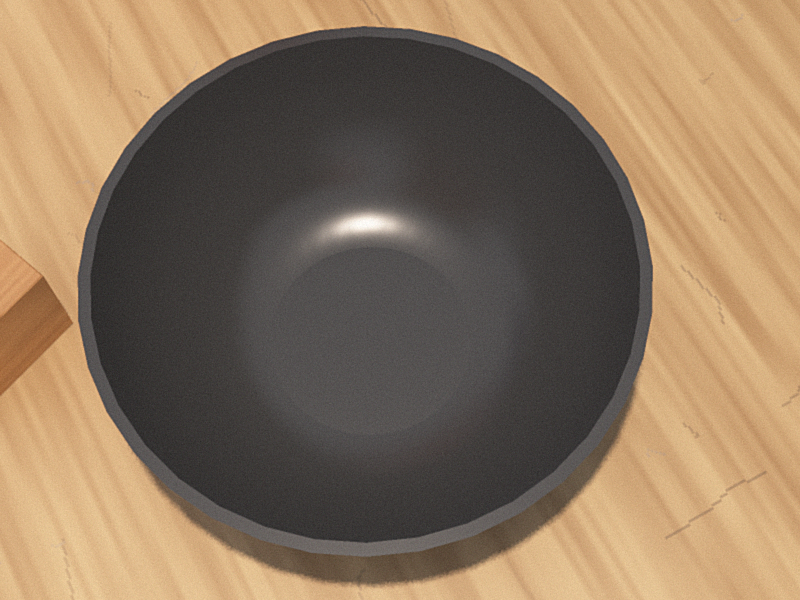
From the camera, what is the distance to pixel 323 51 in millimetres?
348

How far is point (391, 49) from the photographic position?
348 millimetres

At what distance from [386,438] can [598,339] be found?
0.06 m

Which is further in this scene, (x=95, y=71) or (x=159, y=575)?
(x=95, y=71)

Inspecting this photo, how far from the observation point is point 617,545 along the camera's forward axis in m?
0.34

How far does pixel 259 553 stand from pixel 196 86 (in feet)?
0.39

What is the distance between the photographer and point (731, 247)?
376 millimetres

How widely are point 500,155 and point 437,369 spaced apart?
5.8cm

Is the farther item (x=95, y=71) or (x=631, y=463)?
(x=95, y=71)

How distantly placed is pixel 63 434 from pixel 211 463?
51mm

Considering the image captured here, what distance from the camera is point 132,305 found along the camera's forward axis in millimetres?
339

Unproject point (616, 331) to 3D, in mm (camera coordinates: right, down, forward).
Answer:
(52, 8, 328)

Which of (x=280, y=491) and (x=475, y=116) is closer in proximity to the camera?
(x=280, y=491)

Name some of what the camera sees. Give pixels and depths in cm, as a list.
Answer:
- bowl [365,291]: 36.8 cm

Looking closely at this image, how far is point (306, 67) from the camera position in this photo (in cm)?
35.1

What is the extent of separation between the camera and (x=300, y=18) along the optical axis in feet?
1.33

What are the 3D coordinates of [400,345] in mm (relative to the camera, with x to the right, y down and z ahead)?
(0, 12, 362)

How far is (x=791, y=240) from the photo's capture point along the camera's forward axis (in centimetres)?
37.6
